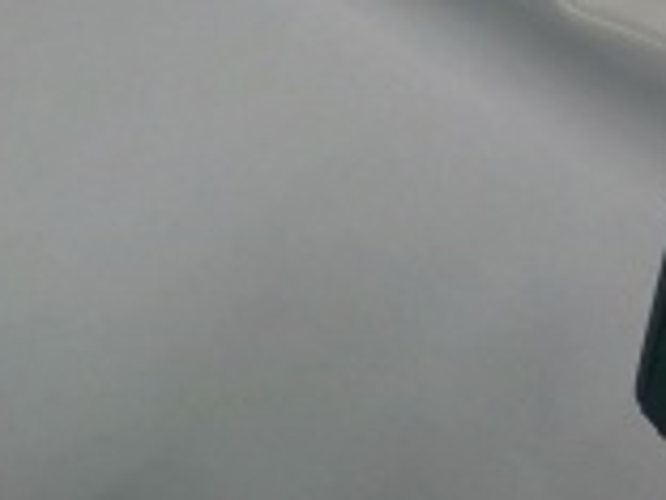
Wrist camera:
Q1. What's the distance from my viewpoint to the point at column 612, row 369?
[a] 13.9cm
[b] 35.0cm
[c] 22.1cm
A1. a

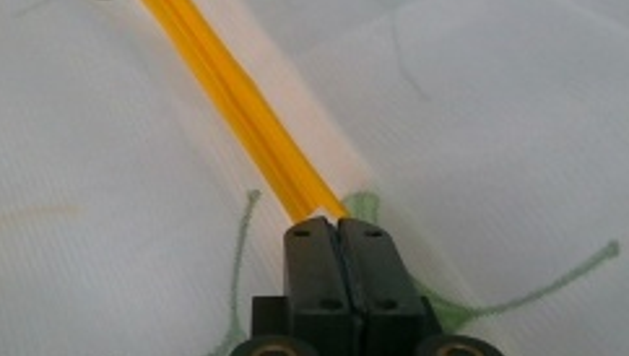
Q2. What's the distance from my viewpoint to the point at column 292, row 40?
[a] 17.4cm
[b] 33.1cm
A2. a

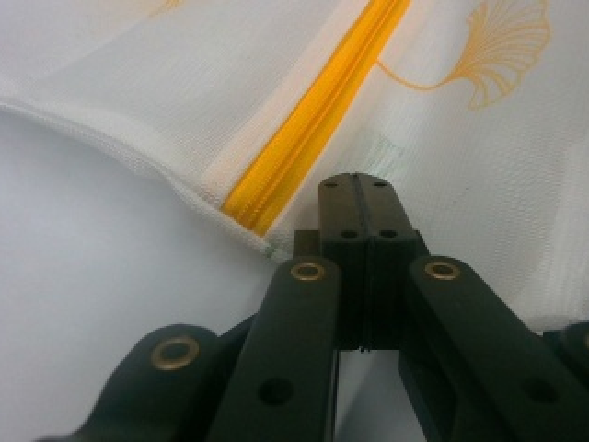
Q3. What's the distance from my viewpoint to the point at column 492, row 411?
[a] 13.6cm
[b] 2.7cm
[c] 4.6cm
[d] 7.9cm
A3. c

